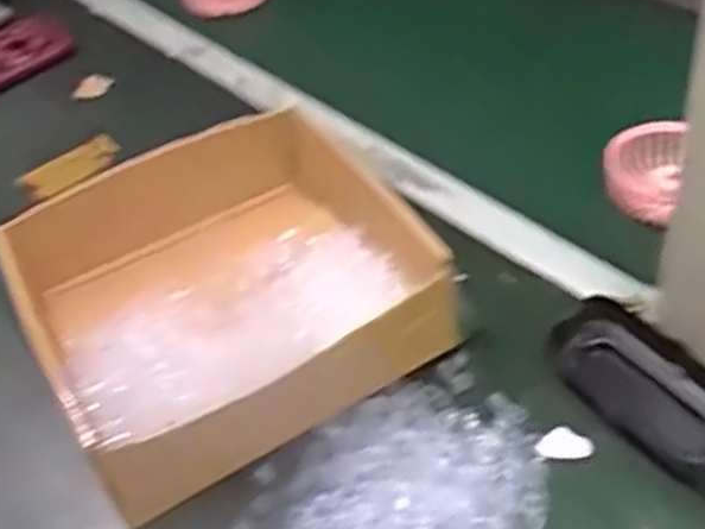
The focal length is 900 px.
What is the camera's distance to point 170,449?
1.439ft

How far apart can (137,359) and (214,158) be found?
0.162 metres

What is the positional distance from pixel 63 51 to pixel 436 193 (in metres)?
0.389

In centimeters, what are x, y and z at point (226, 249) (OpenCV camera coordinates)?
(-8.7, -1.1, 62.9)

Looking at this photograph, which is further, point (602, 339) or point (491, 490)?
point (602, 339)

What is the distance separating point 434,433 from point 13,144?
0.477 metres

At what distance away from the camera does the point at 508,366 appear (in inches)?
19.82

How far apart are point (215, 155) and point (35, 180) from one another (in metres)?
0.165

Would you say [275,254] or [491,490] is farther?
[275,254]

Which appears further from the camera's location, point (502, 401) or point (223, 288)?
point (223, 288)

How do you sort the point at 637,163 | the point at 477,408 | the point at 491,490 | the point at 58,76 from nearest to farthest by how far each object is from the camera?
the point at 491,490 < the point at 477,408 < the point at 637,163 < the point at 58,76

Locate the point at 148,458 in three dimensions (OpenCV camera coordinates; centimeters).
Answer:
(-9.5, 9.0, 43.7)

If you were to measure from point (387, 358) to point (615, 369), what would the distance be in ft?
0.408

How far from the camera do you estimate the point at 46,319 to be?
1.939 feet

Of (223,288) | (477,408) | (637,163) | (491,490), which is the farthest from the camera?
(637,163)

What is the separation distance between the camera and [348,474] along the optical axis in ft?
1.478

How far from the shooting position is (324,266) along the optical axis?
1.814 feet

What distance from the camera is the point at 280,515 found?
454mm

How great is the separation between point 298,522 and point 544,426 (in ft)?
0.442

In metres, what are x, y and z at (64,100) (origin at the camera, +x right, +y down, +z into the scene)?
(-0.244, -0.140, 0.771)

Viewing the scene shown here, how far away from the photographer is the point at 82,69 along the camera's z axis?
786 mm

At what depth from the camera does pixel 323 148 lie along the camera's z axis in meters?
0.596

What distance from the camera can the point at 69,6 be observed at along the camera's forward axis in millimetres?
857
